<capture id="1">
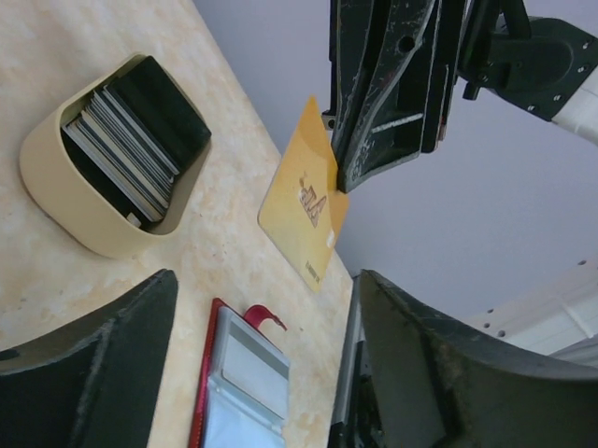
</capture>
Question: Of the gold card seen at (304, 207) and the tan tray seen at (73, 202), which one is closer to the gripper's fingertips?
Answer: The gold card.

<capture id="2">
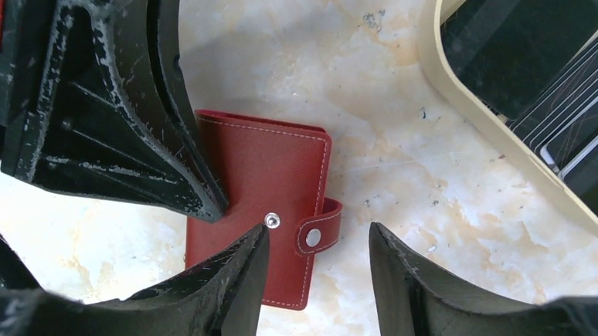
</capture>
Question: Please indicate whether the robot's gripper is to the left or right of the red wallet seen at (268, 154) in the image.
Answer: Right.

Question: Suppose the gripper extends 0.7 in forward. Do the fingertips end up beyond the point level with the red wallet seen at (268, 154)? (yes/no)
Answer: No.

